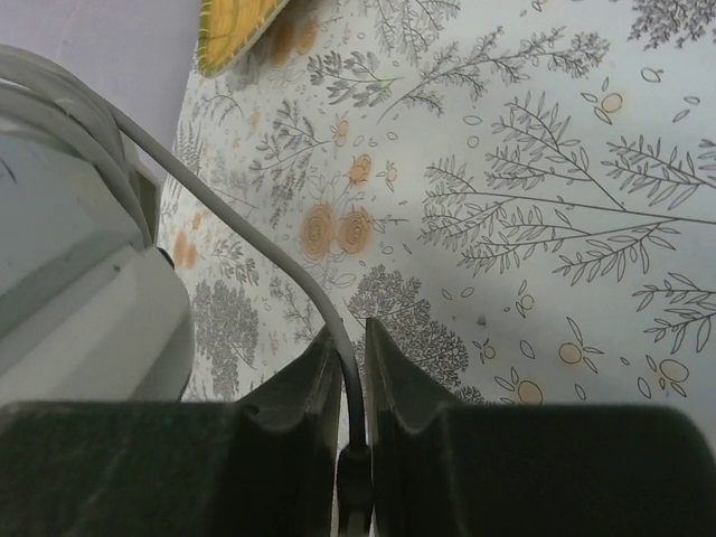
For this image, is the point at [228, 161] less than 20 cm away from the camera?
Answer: no
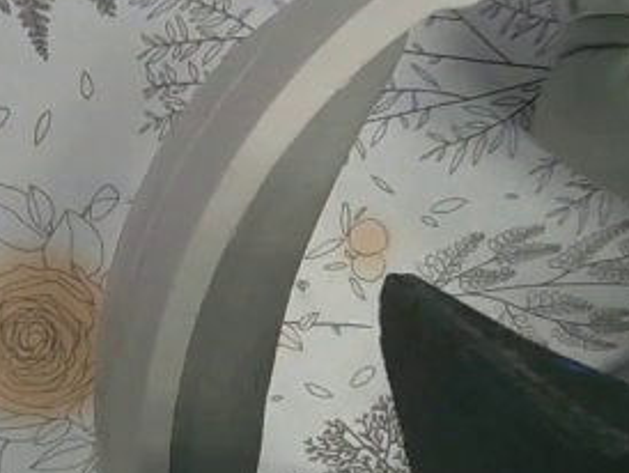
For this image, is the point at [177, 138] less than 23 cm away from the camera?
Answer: yes
